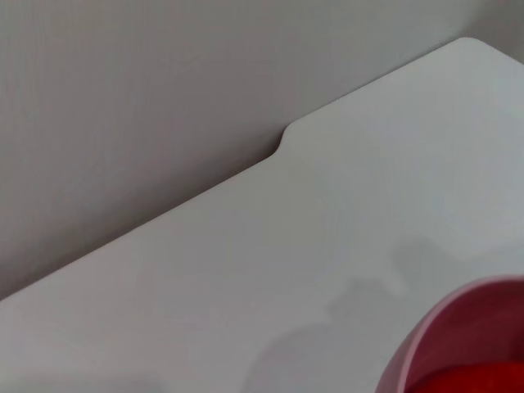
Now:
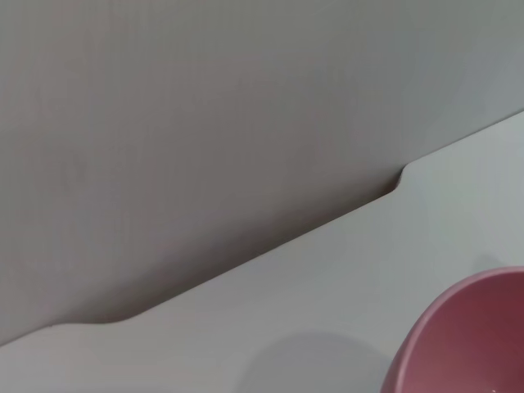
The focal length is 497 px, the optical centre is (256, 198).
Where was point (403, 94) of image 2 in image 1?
[263, 42]
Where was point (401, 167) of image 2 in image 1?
[285, 126]
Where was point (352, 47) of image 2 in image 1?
out of view
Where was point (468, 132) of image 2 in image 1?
[357, 84]
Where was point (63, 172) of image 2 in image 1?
out of view
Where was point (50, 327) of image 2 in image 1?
out of view
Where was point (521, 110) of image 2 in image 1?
[414, 58]
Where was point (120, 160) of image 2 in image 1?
out of view
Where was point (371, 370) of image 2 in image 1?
[230, 365]
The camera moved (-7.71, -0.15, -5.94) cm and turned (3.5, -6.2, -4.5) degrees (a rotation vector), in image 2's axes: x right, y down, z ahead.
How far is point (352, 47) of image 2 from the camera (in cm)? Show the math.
Same point in image 1: out of view, so can't triangulate
Depth by eye: about 36.8 cm
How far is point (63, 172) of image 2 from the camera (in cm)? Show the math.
Same point in image 1: out of view, so can't triangulate
Depth by eye: about 28.5 cm
